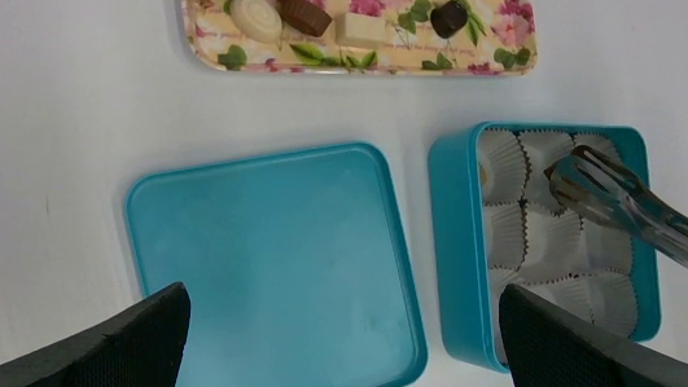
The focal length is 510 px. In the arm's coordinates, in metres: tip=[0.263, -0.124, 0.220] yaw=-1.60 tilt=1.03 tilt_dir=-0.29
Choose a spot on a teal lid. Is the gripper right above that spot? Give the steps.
Teal lid: at (276, 284)
Where the gripper would land: (222, 291)
Error right in the image: about 0.037 m
Error up in the image: about 0.005 m
Image right, in the arm's axes = (cos(yaw), sin(yaw)) = (cos(-1.60), sin(-1.60)) = (-0.029, -1.000)
Image up, in the arm's axes = (-sin(yaw), cos(yaw)) = (1.000, -0.029)
Move = error right * image right + error up * image up = 0.037 * (-0.029, -1.000) + 0.005 * (1.000, -0.029) = (0.004, -0.037) m
New position = tip + move = (0.263, -0.124) + (0.004, -0.037) = (0.267, -0.161) m
Distance to move = sqrt(0.004^2 + (-0.037)^2) = 0.037 m
Lined up (within 0.02 m)? 0.037 >= 0.02, so no
